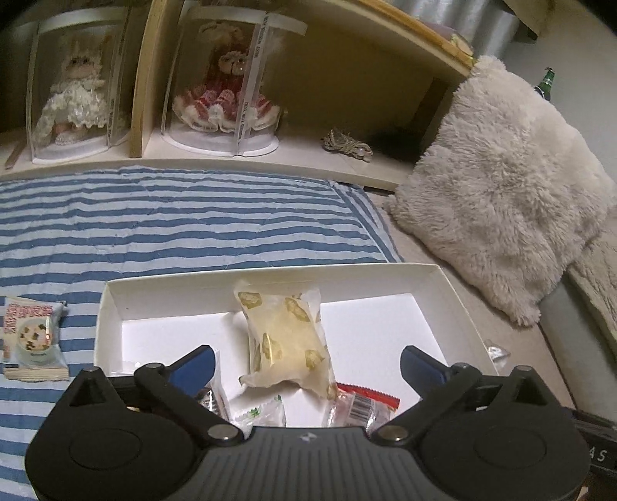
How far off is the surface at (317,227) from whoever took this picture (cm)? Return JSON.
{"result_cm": 33.4}
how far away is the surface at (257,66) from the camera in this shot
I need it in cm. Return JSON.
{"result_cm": 28.8}
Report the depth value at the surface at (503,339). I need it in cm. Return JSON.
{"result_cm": 37.6}
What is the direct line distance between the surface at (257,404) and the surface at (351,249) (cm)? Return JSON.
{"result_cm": 20.8}
